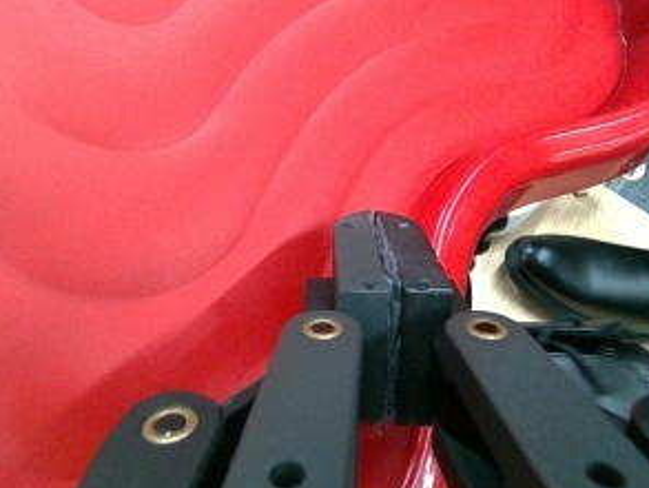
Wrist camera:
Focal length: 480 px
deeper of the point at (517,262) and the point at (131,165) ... point at (517,262)
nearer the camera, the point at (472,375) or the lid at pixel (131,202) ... point at (472,375)
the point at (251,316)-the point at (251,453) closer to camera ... point at (251,453)
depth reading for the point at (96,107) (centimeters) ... 9.3
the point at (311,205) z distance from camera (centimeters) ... 11.3
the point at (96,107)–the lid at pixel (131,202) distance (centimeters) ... 1.9
